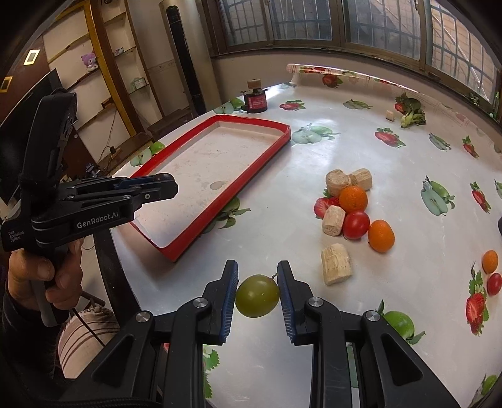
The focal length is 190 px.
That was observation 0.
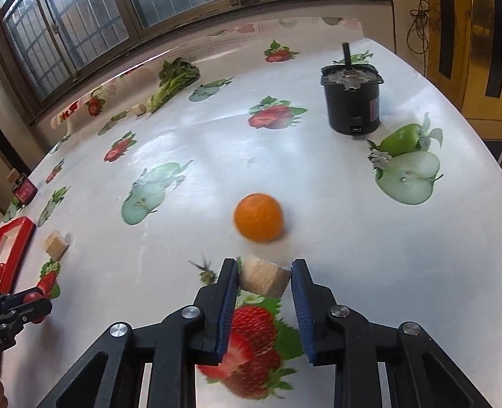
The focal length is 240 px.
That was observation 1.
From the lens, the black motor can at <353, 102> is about 19.9 cm away.
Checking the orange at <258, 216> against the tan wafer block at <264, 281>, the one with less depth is the tan wafer block.
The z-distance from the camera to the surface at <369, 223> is 16.1 cm.
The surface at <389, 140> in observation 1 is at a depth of 20.6 cm.
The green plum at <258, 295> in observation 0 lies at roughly 9.8 cm from the camera.
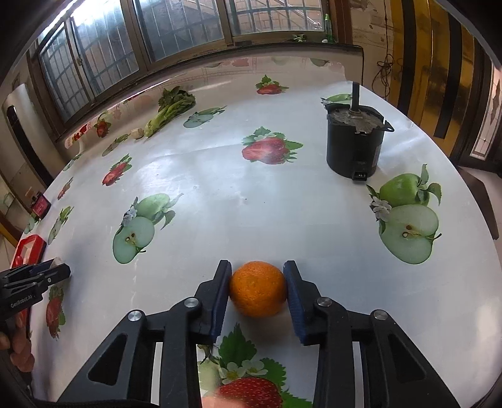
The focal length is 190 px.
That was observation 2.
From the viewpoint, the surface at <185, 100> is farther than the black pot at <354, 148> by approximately 23.0 cm.
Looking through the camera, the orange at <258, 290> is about 9.8 cm away.
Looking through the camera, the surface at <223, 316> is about 8.7 cm away.
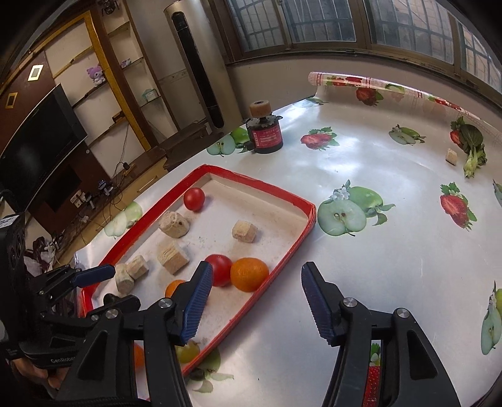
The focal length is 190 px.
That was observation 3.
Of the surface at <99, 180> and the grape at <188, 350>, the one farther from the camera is the surface at <99, 180>.
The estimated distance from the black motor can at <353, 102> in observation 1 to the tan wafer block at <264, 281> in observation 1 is 18.3 cm.
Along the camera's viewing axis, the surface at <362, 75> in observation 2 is 82.1 cm out.
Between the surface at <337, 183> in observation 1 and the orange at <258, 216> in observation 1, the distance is 8.0 cm.
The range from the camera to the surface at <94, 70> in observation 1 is 119.0 cm.
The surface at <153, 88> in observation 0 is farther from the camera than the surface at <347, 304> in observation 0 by 130.7 cm.
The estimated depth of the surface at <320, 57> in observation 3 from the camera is 94.2 cm.
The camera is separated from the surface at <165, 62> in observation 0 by 144.3 cm.
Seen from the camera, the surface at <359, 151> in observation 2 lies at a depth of 15.0 cm.
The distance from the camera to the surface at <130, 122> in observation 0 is 155.7 cm.
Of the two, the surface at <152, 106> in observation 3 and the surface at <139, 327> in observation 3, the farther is the surface at <152, 106> in observation 3.
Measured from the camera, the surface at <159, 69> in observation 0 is 146.0 cm away.
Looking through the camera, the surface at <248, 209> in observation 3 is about 24.9 cm away.
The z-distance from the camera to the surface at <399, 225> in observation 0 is 20.2 cm.
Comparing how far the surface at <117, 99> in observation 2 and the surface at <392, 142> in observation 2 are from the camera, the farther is the surface at <117, 99> in observation 2.
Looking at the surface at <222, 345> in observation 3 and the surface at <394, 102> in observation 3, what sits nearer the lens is the surface at <222, 345> in observation 3.
